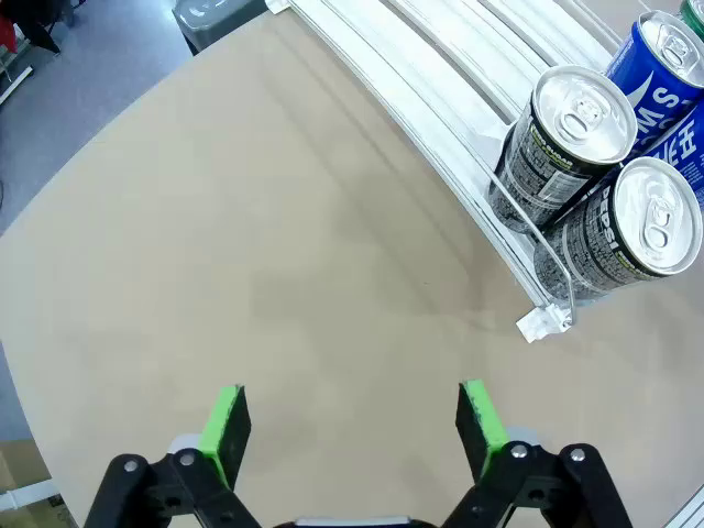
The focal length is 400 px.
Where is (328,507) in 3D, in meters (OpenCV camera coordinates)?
(-0.018, 0.169, 0.243)

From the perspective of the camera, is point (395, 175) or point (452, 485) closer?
point (452, 485)

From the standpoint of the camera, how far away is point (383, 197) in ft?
0.912

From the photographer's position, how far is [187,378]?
10.70 inches

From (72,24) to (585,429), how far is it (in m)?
2.907

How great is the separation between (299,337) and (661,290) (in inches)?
10.91

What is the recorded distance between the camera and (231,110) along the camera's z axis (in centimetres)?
30.8

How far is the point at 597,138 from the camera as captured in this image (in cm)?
14.0

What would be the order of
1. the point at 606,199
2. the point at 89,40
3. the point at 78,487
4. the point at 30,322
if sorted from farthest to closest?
the point at 89,40 > the point at 30,322 > the point at 78,487 > the point at 606,199

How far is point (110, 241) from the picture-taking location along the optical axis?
0.990ft

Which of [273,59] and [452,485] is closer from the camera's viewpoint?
[452,485]

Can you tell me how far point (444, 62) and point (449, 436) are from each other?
28.2 centimetres

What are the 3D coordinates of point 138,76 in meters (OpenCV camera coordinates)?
(-0.978, -0.864, 1.459)

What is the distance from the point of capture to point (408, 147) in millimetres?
282

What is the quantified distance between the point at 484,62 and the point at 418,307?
0.674 feet

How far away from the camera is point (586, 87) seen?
0.144 meters

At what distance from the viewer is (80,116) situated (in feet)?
4.814

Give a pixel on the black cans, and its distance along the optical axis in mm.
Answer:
[567, 132], 143 mm
